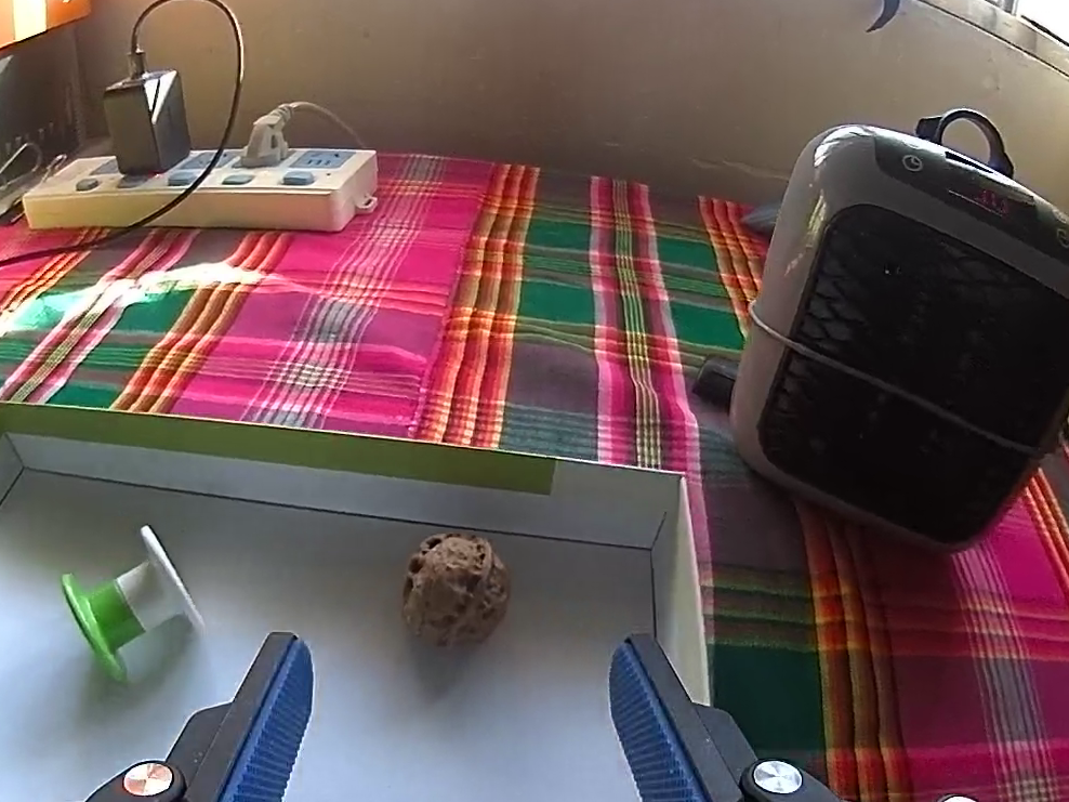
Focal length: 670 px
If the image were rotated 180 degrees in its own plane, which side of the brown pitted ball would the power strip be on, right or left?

right

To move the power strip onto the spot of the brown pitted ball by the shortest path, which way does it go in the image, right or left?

right

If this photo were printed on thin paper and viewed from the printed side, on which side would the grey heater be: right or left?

right

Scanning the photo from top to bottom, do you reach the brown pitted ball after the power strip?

yes

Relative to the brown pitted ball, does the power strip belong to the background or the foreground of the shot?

the background

